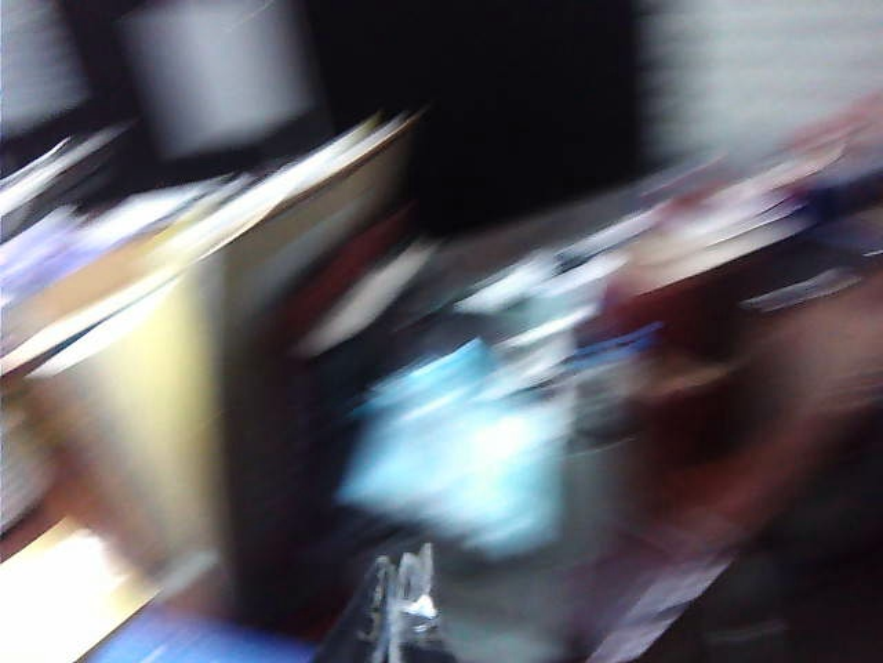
Q: How far are the pincers' tips from the blue book at (180, 641)?
a) 12.3 cm
b) 28.8 cm
c) 44.0 cm
d) 18.8 cm
A: c
